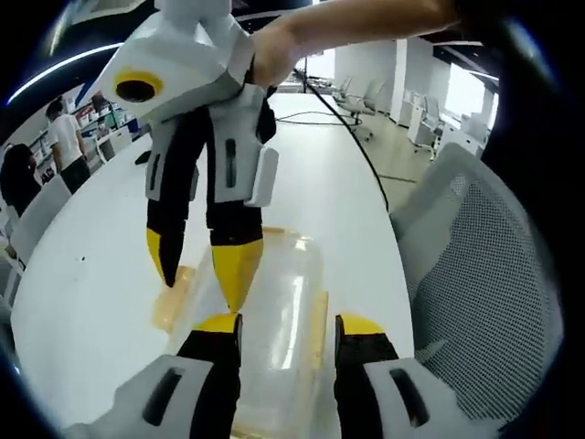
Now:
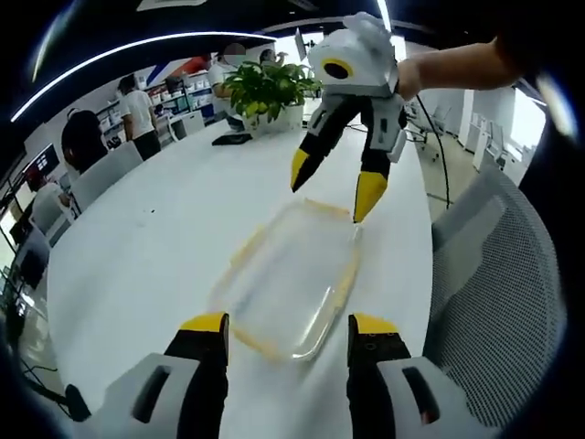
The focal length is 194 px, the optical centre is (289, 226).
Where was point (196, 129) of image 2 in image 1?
[124, 146]
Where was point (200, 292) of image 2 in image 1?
[154, 355]
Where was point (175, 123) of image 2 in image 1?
[102, 144]
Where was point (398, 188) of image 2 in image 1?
[339, 181]
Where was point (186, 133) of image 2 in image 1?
[114, 152]
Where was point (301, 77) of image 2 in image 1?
hidden
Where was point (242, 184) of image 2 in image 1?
hidden
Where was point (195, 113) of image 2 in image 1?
[122, 130]
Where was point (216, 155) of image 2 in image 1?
[139, 177]
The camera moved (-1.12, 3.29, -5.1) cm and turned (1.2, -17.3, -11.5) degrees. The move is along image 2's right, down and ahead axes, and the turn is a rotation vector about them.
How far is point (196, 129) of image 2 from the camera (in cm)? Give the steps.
Same point in image 1: (124, 146)
Lens distortion: too large to triangulate
Estimated depth ≈ 268.9 cm
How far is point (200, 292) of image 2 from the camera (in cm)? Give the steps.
Same point in image 1: (154, 355)
Lens distortion: too large to triangulate
Estimated depth ≈ 23.7 cm
